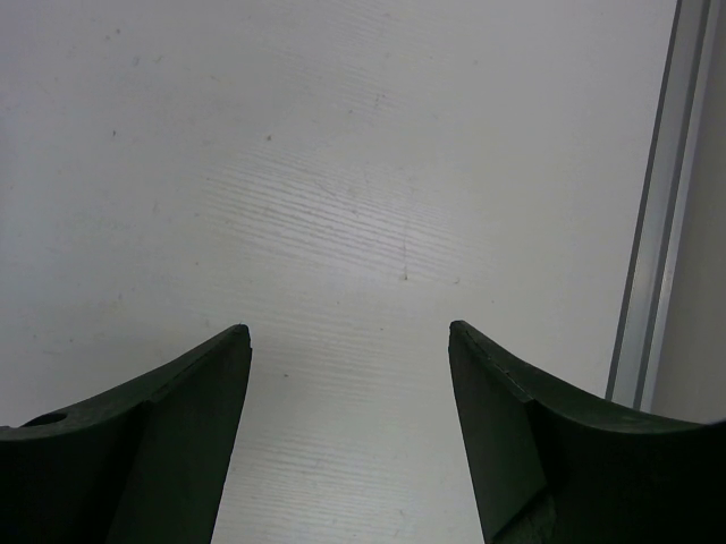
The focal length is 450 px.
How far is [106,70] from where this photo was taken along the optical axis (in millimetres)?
253

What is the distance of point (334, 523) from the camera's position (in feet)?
0.932

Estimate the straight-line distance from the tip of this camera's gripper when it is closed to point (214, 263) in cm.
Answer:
14.7

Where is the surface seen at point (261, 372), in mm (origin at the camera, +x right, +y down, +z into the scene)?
(-63, 59, 274)

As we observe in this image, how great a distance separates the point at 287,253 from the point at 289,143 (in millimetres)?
69

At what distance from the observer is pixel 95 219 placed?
0.251 m

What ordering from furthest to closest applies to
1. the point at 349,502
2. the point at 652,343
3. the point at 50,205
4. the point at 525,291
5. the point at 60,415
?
1. the point at 652,343
2. the point at 525,291
3. the point at 349,502
4. the point at 50,205
5. the point at 60,415

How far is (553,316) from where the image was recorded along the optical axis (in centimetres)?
32.6

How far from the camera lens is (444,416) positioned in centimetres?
30.4

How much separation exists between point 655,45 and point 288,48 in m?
0.291

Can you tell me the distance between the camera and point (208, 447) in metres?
0.108

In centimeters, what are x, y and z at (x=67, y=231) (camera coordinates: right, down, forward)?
(-16.6, -2.4, 24.7)

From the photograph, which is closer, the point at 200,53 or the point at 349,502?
the point at 200,53

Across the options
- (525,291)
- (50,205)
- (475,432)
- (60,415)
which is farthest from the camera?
(525,291)

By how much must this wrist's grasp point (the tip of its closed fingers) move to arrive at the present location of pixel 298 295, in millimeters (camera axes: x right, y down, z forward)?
(-36, -7, 131)

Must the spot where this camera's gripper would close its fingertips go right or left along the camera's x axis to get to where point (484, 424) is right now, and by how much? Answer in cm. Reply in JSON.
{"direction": "right", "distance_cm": 3.3}

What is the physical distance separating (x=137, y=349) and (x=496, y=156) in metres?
0.263

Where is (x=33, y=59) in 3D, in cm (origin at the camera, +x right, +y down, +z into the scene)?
(-18.2, -11.9, 24.4)

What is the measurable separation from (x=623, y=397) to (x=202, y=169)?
352 mm

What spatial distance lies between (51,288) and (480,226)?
265 millimetres

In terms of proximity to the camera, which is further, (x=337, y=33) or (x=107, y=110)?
(x=337, y=33)

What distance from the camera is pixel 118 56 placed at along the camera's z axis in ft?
0.835

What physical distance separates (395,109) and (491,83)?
7.6 cm

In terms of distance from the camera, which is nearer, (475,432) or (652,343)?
(475,432)

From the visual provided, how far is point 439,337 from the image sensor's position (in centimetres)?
30.3

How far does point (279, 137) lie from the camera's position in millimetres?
277

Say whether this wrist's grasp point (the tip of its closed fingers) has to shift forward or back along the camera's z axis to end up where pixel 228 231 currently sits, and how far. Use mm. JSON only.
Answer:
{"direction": "forward", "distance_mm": 120}
